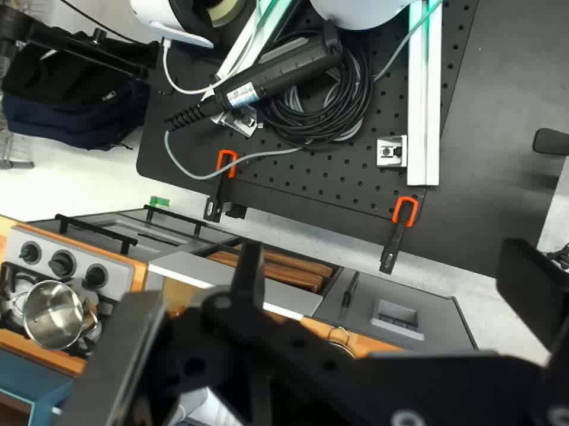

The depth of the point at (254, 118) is 0.625 m.
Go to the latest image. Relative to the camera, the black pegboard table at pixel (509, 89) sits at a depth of 0.540 m.
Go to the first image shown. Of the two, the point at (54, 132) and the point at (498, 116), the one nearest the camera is the point at (498, 116).
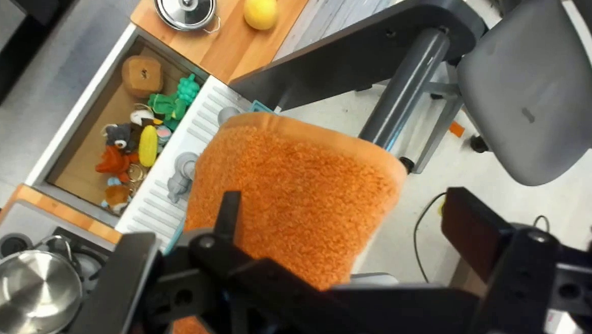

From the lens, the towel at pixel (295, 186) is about 0.221 m away.
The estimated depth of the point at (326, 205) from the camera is 0.212 m.
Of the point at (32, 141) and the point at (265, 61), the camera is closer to the point at (265, 61).
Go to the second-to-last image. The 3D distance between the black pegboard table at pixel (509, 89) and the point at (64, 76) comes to 1.070 m.
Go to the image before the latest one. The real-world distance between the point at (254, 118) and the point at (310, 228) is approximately 0.750 m.
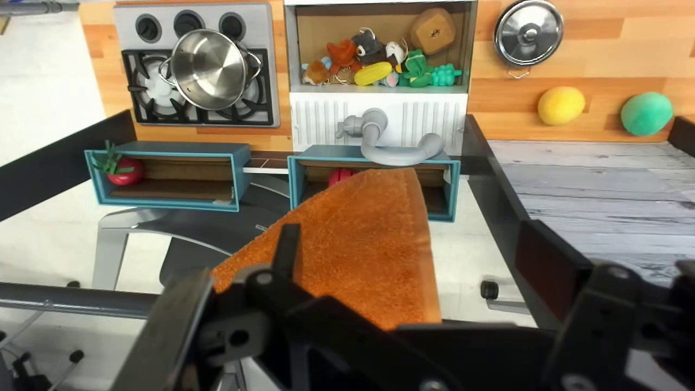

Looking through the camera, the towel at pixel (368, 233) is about 0.325 m away.
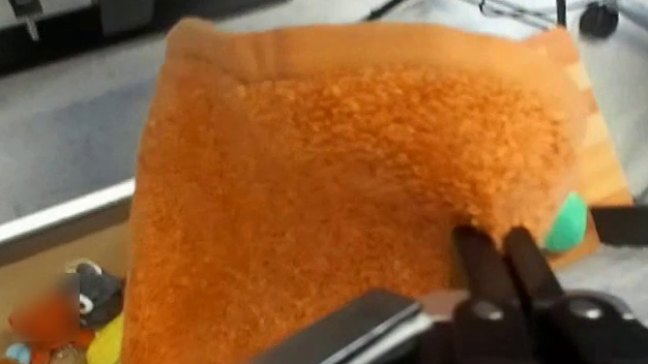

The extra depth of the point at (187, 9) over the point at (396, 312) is 1.171 m.
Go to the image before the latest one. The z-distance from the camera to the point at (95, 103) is 1.441 m.
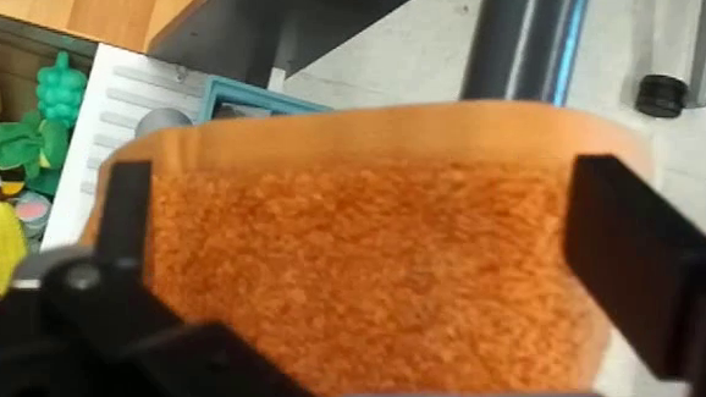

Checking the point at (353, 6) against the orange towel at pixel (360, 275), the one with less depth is the orange towel at pixel (360, 275).
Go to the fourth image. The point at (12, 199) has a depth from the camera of 1.186 m.
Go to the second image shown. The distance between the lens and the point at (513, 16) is 1.060 m.
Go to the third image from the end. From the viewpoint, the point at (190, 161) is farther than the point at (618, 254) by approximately 0.290 m.
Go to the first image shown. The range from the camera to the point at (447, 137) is 0.566 m.
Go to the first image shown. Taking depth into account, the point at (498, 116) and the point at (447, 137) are 0.067 m apart.
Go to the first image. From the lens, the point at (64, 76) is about 1.159 m away.
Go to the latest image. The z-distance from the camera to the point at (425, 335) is 0.181 m.
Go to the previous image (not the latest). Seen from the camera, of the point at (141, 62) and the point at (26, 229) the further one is the point at (141, 62).
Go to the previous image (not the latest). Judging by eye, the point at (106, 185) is 1.225 m from the camera.
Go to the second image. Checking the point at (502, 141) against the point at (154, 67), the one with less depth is the point at (154, 67).
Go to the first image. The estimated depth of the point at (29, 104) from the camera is 1.181 m.
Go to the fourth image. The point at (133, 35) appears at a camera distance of 1.268 m.
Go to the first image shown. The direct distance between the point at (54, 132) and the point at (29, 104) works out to 0.090 m.
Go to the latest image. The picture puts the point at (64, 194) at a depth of 0.622 m.
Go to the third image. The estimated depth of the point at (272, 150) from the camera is 0.759 m.
